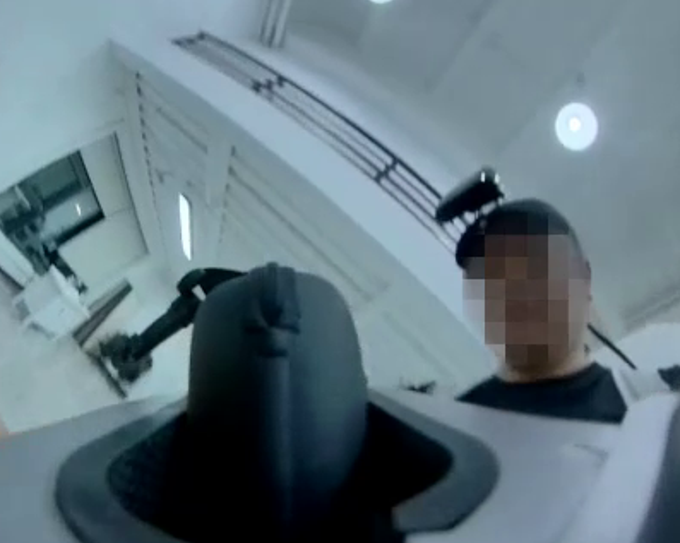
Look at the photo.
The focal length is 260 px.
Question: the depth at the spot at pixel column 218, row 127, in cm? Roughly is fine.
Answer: 162

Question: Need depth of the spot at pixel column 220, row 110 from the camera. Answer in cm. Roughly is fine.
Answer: 151

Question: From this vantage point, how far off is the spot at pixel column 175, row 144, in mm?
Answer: 2317

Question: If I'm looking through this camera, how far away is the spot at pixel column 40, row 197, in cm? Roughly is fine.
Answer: 188

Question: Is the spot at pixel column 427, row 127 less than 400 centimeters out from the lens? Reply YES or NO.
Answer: YES

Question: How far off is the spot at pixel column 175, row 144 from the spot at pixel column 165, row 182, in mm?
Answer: 772

